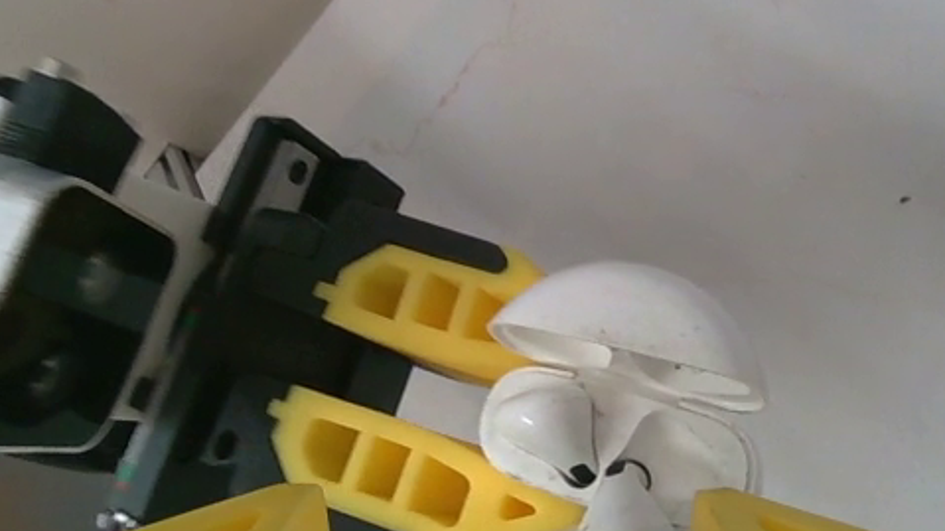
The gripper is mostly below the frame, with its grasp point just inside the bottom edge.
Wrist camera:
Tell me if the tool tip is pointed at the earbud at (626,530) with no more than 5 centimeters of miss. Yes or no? Yes
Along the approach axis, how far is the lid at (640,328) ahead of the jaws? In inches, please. 1.3 inches
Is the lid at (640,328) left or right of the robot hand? Right
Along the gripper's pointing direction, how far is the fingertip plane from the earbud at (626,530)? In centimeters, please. 1.3 centimeters
